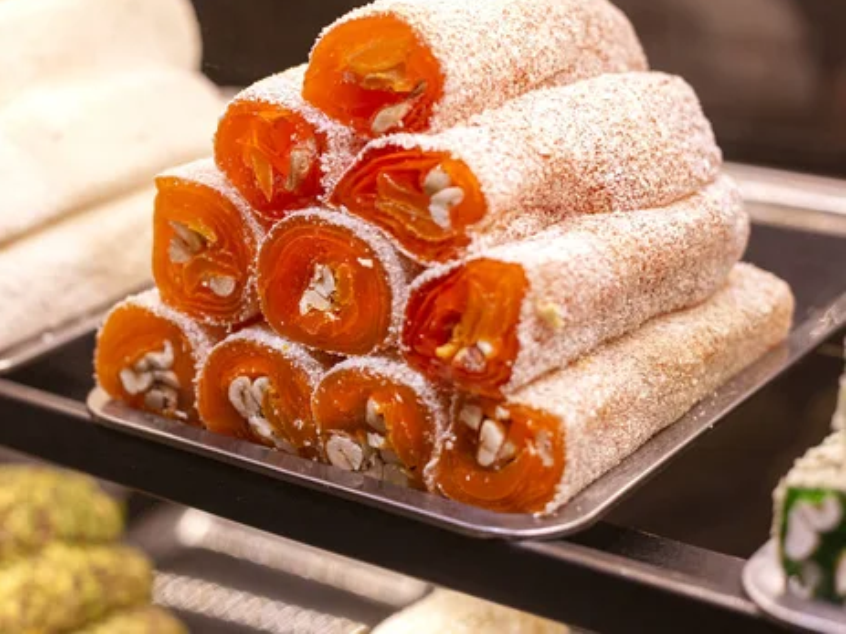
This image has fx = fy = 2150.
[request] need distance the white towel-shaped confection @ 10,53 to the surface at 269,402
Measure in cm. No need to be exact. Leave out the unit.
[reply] 23
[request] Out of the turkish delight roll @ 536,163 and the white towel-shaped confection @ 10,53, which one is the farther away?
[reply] white towel-shaped confection
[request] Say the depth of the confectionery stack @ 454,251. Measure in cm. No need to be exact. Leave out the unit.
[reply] 59
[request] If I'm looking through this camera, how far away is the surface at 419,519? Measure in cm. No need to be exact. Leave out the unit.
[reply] 60
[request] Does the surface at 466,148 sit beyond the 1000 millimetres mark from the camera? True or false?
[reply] false
